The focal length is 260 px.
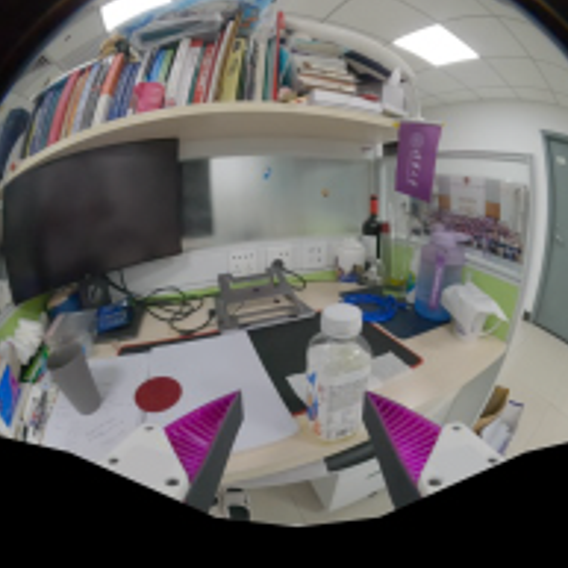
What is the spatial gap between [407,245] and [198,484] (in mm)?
762

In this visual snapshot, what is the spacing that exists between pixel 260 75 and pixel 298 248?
53.0 cm

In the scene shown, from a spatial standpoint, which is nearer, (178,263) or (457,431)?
(457,431)

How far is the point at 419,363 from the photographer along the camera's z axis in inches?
16.11

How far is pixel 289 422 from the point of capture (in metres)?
0.316

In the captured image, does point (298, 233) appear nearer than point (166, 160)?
No

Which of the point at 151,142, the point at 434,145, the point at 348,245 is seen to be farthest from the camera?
the point at 348,245

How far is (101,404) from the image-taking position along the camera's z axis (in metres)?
0.313

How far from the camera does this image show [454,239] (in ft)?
1.592

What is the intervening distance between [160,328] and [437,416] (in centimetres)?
86.8

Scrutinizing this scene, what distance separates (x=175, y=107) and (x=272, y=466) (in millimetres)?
622

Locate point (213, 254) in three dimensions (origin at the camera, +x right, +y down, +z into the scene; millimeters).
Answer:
(-207, -87, 731)

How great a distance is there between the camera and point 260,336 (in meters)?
0.538

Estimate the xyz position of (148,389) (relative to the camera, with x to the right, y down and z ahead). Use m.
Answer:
(-0.233, 0.176, 0.365)

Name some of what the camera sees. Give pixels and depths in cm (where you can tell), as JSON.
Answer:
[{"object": "pale wooden board", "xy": [381, 372], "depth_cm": 40.5}, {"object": "clear plastic bottle", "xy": [334, 384]}, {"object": "dark bottle", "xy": [375, 236], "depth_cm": 79.7}, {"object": "dark monitor", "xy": [92, 216], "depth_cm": 47.5}, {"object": "grey metal stand", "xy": [263, 289], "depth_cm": 67.9}]

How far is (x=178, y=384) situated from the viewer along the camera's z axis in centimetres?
38.4

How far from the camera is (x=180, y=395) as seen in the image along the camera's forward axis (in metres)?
0.360

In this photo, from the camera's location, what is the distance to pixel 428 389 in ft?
1.129
